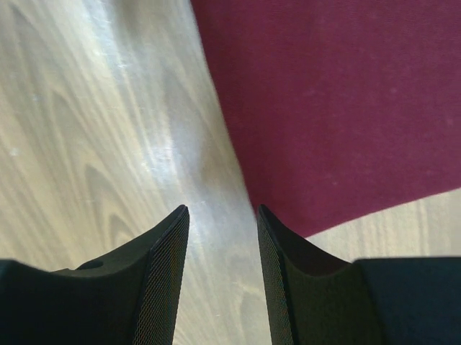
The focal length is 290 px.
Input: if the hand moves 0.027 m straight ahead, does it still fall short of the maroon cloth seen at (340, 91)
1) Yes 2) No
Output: 1
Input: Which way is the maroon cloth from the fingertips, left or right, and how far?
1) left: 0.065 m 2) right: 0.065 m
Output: 2
